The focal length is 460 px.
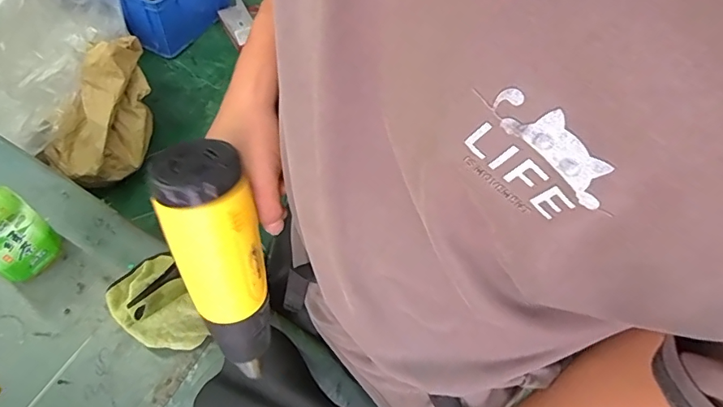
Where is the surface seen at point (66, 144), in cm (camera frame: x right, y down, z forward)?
(-97.7, -19.6, 141.4)

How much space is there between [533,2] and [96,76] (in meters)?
1.540

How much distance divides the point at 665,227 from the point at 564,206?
0.030 meters

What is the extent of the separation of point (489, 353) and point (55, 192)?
78.2cm

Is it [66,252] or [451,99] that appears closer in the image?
[451,99]

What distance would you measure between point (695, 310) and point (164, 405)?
0.629 metres

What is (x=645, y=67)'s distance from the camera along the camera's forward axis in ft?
0.461

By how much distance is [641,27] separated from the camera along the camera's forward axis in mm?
137

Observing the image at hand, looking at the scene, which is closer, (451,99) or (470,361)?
(451,99)

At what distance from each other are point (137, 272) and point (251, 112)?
17.57 inches

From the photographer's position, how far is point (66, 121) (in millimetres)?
1411

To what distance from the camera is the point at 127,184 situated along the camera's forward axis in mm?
1572

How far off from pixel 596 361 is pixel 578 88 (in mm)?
314

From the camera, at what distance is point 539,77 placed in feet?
0.515

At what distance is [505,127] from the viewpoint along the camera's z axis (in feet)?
0.562

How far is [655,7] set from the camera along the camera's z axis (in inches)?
5.23

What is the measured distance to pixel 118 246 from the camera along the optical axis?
74.8 cm

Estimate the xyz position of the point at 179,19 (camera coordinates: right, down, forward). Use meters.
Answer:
(-0.766, -0.771, 1.833)

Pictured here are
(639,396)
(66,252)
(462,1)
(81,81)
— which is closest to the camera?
(462,1)

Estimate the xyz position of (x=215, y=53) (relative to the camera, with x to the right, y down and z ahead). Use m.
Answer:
(-0.648, -0.663, 1.952)

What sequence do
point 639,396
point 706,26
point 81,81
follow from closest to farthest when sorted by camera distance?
point 706,26 < point 639,396 < point 81,81

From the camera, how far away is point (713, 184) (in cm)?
15.0

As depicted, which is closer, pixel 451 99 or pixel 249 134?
pixel 451 99
